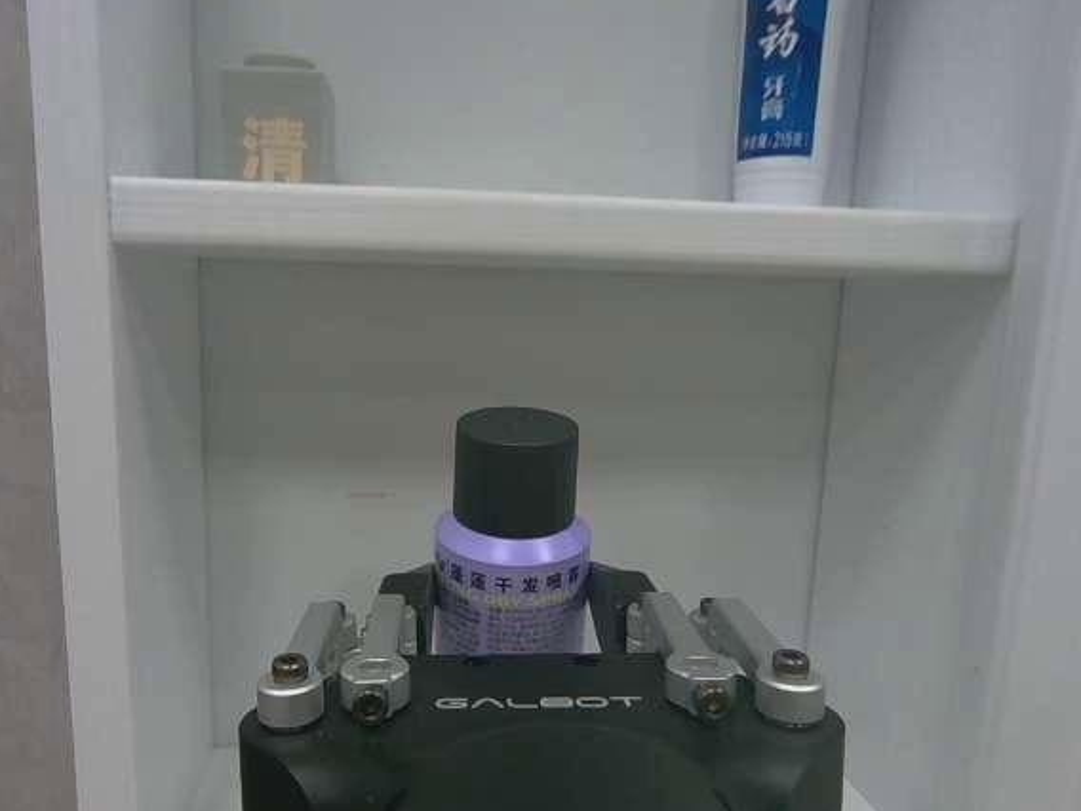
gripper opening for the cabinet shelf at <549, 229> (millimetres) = 19
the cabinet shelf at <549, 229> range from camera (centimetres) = 20.1
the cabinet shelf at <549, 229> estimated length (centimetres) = 24.7
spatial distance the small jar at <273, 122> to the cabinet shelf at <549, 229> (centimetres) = 9.2
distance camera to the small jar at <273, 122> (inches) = 8.8
